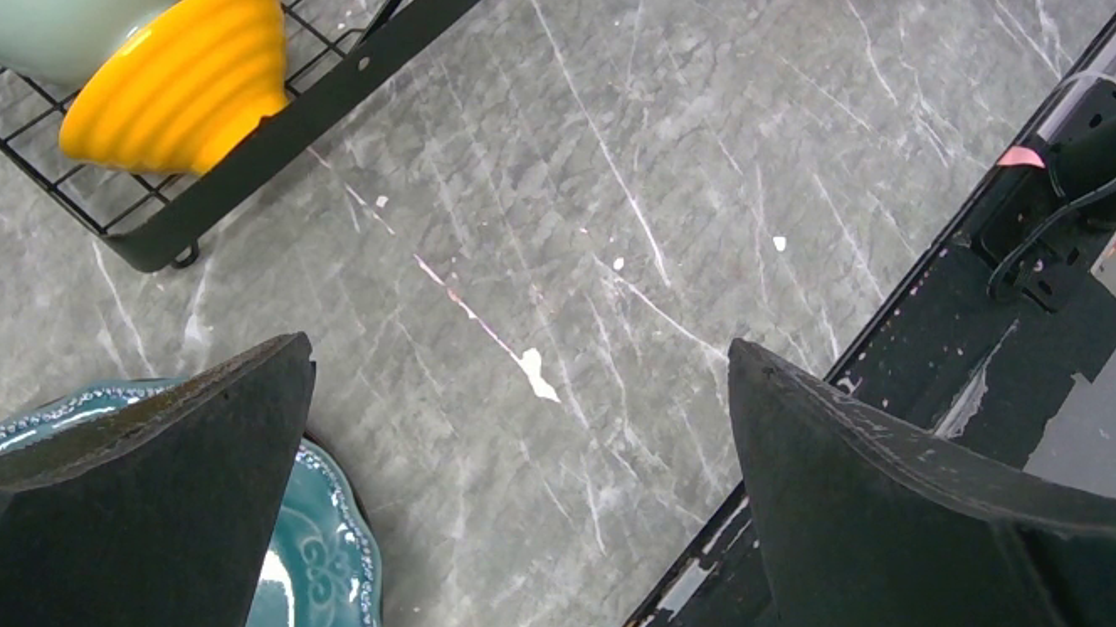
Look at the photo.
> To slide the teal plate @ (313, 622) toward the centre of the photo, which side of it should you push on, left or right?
Left
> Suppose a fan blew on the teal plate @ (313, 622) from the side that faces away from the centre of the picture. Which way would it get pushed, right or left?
Right
